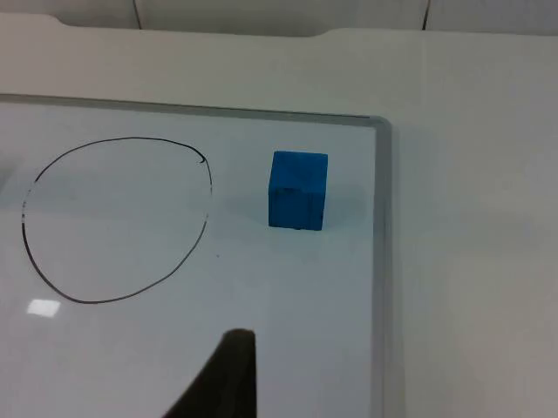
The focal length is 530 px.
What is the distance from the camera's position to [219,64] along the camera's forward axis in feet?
2.192

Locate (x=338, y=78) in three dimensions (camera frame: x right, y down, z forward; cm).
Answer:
(7.3, -17.5, 64.2)

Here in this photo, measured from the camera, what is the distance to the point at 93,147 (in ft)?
1.845

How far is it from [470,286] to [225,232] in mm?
215

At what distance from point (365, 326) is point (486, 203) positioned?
18.4cm

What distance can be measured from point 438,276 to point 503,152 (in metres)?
0.181

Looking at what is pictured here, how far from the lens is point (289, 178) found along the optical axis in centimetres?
45.3

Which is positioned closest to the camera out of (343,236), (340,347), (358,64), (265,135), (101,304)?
(340,347)

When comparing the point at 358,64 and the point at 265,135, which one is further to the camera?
the point at 358,64

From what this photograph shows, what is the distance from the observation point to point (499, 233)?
18.85 inches

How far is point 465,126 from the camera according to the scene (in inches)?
22.77

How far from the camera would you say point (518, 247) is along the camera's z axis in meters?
0.468

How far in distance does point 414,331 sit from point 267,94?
0.337 m

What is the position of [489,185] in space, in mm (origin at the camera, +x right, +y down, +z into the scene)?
(205, -37, 518)

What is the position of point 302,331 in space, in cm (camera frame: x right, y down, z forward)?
(1.9, 8.4, 41.4)

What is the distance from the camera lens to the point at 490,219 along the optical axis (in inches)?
19.31

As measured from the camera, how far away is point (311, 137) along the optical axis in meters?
0.567

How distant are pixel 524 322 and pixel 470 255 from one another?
0.235 ft

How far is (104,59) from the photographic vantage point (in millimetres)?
679

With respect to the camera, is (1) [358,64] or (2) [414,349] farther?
(1) [358,64]

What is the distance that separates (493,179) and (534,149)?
0.069 meters

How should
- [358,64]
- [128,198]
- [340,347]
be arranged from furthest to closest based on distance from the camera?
[358,64] → [128,198] → [340,347]

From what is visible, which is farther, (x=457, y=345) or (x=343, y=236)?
(x=343, y=236)
